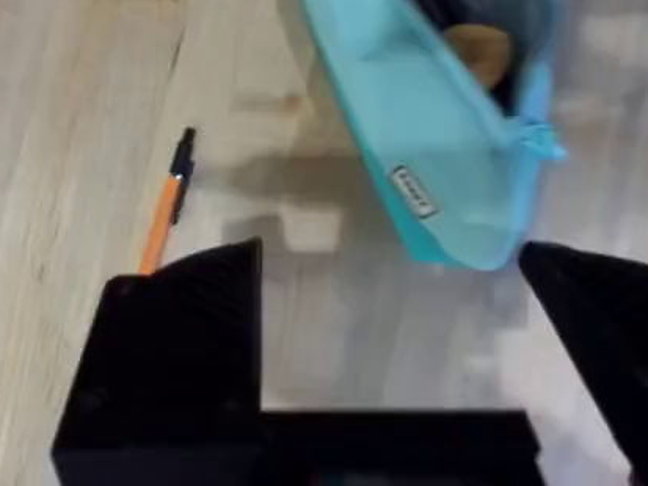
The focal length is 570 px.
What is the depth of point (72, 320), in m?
0.380
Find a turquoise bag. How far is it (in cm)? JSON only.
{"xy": [454, 155], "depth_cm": 29.1}
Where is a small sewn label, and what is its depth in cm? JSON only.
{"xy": [416, 196], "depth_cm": 32.0}
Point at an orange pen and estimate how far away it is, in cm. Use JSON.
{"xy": [179, 174], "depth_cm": 37.2}
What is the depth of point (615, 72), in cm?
35.4
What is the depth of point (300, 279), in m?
0.366
